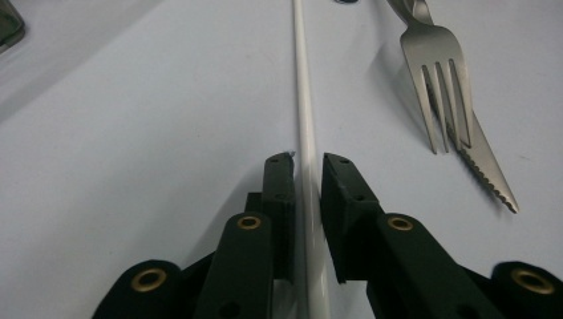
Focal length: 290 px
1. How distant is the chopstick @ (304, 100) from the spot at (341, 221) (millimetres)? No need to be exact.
76
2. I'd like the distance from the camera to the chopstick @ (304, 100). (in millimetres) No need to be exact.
137
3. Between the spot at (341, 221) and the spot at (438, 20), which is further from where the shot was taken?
spot at (438, 20)
